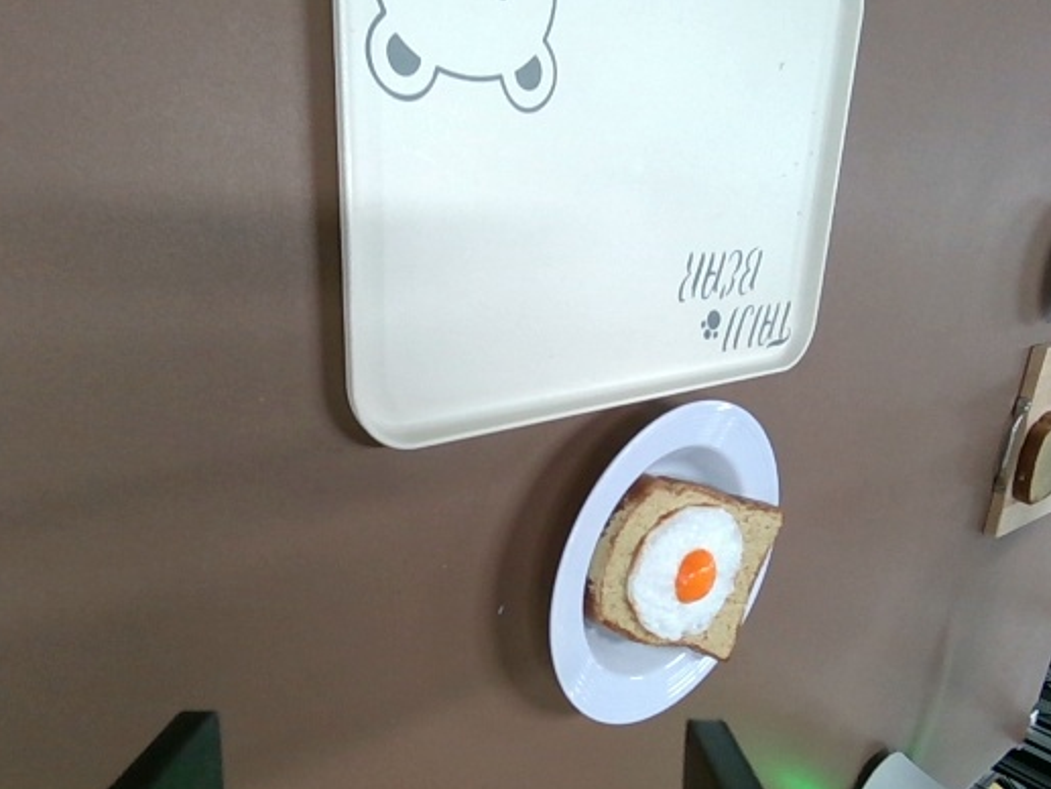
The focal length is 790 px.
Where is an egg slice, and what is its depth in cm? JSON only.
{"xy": [686, 566], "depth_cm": 49.7}
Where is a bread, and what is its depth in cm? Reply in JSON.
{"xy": [653, 499], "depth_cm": 48.2}
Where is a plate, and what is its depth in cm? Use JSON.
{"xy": [623, 682], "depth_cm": 51.3}
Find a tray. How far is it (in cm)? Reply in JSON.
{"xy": [590, 157], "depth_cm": 40.9}
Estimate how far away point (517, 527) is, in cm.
45.4
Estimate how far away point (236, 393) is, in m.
0.327
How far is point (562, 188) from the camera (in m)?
0.403
